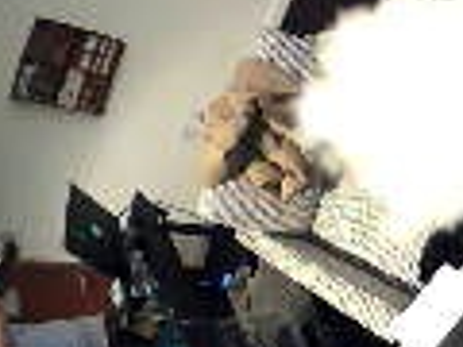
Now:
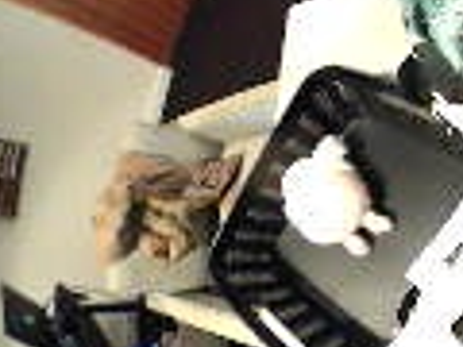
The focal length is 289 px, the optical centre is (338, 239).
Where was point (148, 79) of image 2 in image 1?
out of view
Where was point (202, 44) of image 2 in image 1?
out of view
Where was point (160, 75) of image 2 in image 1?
out of view
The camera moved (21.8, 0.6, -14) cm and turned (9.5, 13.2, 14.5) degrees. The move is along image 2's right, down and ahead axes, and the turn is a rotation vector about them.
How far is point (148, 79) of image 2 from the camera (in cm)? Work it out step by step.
In image 1: out of view, so can't triangulate
Depth by eye ~ 208.2 cm
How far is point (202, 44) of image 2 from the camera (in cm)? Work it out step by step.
In image 1: out of view, so can't triangulate
Depth by eye ~ 205.2 cm
